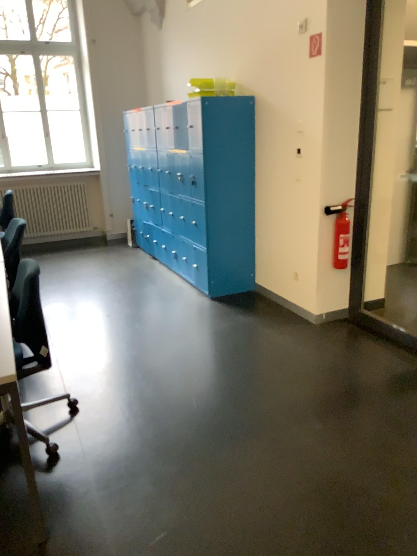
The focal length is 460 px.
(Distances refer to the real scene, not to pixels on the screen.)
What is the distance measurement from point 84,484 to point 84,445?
28 cm

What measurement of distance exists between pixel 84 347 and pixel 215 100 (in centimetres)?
228

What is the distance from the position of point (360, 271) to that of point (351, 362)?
0.95 meters

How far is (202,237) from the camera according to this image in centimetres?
412

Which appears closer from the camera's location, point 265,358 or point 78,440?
point 78,440

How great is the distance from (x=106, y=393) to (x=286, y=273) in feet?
6.13

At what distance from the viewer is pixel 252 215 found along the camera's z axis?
4.24 meters

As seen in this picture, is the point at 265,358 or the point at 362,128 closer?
the point at 265,358

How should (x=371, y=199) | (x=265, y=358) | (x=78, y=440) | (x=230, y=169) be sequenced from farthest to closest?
(x=230, y=169) > (x=371, y=199) > (x=265, y=358) > (x=78, y=440)

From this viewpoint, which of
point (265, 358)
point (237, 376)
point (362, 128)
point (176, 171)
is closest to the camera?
point (237, 376)

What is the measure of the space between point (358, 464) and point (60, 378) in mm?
1847

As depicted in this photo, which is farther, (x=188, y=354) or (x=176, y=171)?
(x=176, y=171)

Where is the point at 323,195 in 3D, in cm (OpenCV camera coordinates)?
(86, -57, 337)

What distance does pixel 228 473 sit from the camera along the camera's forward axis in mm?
2059

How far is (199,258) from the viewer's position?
4262mm

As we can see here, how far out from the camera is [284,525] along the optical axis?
1.78 m

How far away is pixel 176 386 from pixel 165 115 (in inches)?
117

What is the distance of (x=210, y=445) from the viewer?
2.25 metres

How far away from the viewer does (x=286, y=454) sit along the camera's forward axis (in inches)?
85.4

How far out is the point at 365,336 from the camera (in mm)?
3371

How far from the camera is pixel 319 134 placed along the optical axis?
127 inches

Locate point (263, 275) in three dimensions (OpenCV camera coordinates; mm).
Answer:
(522, 37, 4301)

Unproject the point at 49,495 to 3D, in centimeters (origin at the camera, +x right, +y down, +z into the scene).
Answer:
(-68, 97, 198)
